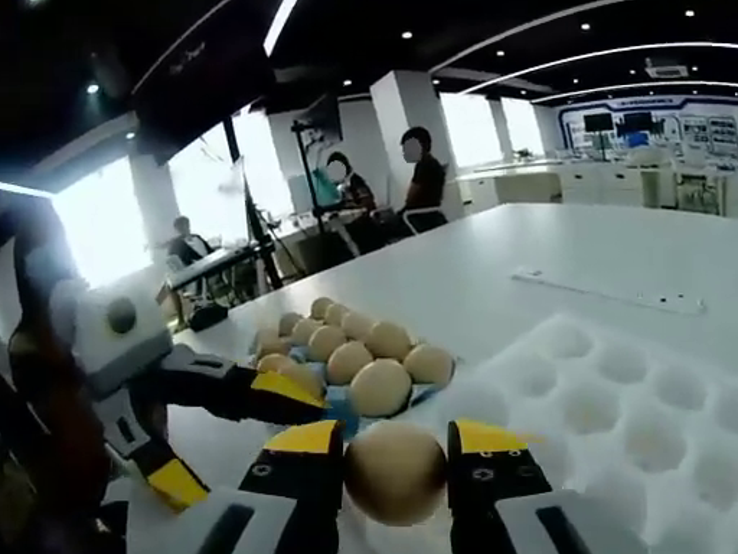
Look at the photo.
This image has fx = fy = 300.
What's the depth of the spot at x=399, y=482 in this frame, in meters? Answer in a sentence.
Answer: From the viewpoint of this photo, the spot at x=399, y=482 is 0.08 m away.
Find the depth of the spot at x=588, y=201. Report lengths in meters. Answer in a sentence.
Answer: Seen from the camera, the spot at x=588, y=201 lies at a depth of 2.04 m.
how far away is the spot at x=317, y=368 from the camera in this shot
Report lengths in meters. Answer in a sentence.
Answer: The depth at the spot at x=317, y=368 is 0.27 m.
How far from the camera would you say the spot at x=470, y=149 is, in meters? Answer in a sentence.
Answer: From where the picture was taken, the spot at x=470, y=149 is about 5.61 m away.
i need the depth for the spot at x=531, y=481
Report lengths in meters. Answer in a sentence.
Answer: Along the camera's viewing axis, the spot at x=531, y=481 is 0.06 m out.
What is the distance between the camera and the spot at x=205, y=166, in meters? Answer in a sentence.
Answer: The camera sees the spot at x=205, y=166 at a depth of 4.08 m.
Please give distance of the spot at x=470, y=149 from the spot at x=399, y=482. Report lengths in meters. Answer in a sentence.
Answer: Measured point to point, the spot at x=470, y=149 and the spot at x=399, y=482 are 6.48 m apart.
